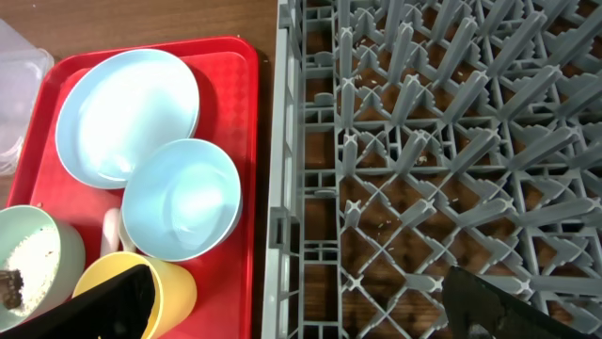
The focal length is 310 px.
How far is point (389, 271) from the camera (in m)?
0.29
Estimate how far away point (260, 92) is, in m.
0.37
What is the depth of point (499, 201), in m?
0.21
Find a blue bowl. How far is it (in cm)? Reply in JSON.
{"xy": [182, 202], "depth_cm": 33.1}
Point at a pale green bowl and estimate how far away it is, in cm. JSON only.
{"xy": [23, 219], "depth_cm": 32.3}
